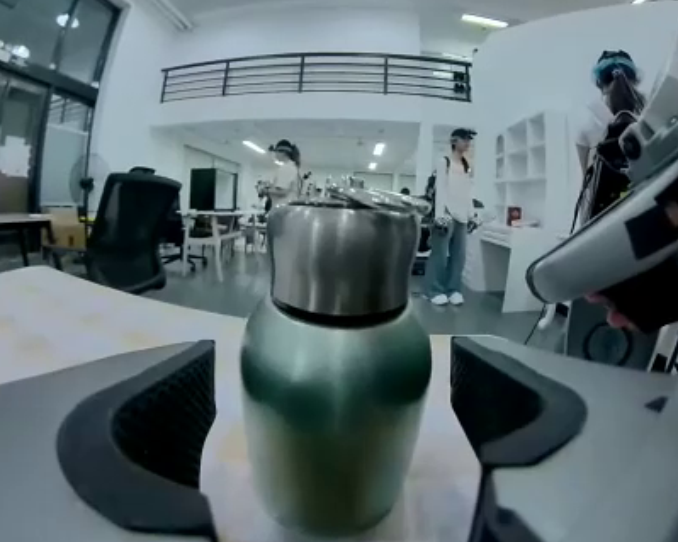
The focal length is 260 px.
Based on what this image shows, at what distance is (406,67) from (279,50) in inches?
91.96

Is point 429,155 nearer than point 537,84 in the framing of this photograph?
No

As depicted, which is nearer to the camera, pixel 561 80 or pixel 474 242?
pixel 561 80

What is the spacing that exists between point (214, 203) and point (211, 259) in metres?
1.167

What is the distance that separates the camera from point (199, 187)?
95.17 inches

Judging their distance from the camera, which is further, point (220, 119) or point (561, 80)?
point (220, 119)

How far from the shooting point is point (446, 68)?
345.5cm

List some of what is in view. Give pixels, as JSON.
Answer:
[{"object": "rounded green metal bottle", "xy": [335, 413]}]

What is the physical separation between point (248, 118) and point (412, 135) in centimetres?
293.9

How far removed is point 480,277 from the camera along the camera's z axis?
2.672m

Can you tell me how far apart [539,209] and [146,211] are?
3.038 metres

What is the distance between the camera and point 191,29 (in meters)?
3.366

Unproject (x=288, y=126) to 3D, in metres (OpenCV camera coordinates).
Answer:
(-0.932, -2.560, 4.042)

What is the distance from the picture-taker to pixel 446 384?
193mm

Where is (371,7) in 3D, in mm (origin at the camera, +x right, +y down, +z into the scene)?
(625, -4820, 3175)

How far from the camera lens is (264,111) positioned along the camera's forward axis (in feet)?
12.005

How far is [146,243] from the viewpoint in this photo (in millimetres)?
1125

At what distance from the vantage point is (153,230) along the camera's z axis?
1.127 meters
